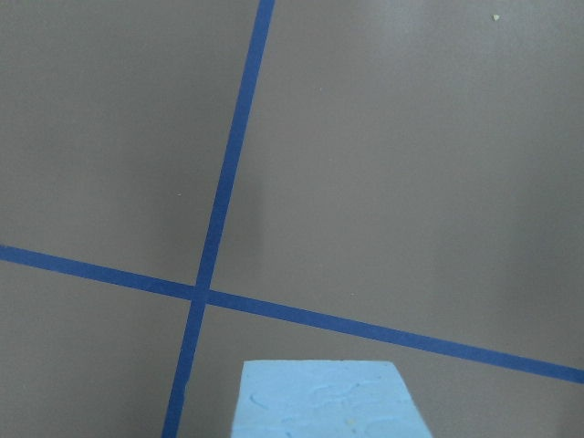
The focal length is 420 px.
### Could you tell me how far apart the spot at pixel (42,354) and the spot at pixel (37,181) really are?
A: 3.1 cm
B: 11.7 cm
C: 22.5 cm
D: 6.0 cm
B

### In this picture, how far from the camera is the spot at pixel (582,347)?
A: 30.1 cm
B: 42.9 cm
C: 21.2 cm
A

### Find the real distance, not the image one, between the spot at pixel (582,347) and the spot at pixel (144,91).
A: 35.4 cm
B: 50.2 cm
A

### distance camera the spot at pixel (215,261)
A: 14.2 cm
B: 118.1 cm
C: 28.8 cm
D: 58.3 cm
C

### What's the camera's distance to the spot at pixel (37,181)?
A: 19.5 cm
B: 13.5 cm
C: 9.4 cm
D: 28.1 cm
D

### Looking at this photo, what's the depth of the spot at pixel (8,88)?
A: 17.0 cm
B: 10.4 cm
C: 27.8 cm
C

